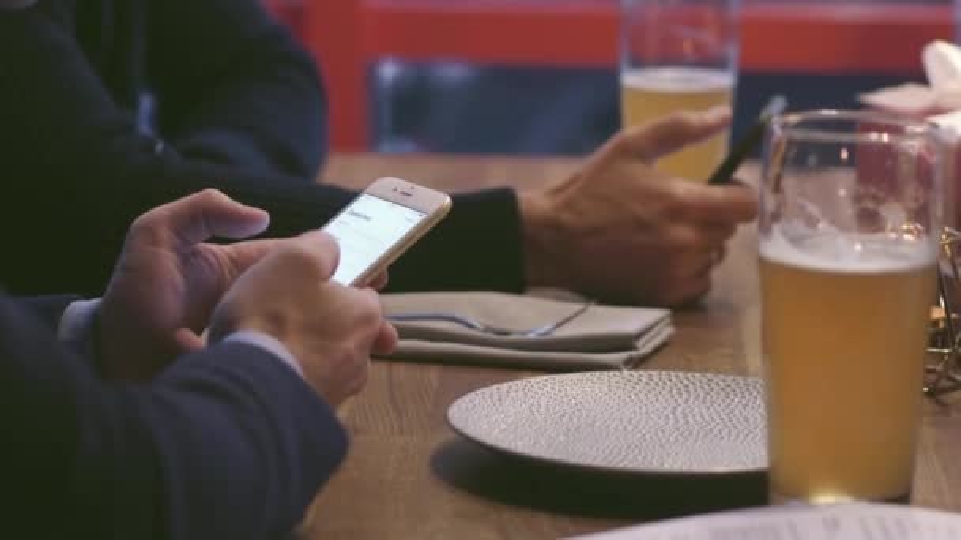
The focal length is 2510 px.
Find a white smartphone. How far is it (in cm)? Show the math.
Position in the image: (383, 226)
Opposite edges: (334, 272), (433, 190)
Apparent size = sqrt((433 - 334)^2 + (272 - 190)^2) = 129 px
Real size: about 6.8 cm
Distance from the camera = focal length * real size / apparent size = 2510 * 6.8 / 129 = 132.3 cm
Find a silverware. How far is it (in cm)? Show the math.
Position in the image: (489, 326)
Opposite edges: (388, 319), (587, 310)
Apparent size = sqrt((587 - 388)^2 + (319 - 310)^2) = 199 px
Real size: about 11.6 cm
Distance from the camera = focal length * real size / apparent size = 2510 * 11.6 / 199 = 146.3 cm
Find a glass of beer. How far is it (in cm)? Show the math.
Position in the image: (847, 300)
Opposite edges: (838, 499), (854, 114)
Apparent size = sqrt((854 - 838)^2 + (499 - 114)^2) = 385 px
Real size: about 17.4 cm
Distance from the camera = focal length * real size / apparent size = 2510 * 17.4 / 385 = 113.4 cm
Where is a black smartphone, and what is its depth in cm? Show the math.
Position in the image: (748, 141)
Opposite edges: (713, 185), (783, 97)
Apparent size = sqrt((783 - 713)^2 + (185 - 97)^2) = 112 px
Real size: about 7.2 cm
Distance from the camera = focal length * real size / apparent size = 2510 * 7.2 / 112 = 161.4 cm
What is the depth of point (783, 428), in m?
1.137
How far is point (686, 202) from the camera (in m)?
1.608
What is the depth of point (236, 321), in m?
1.188
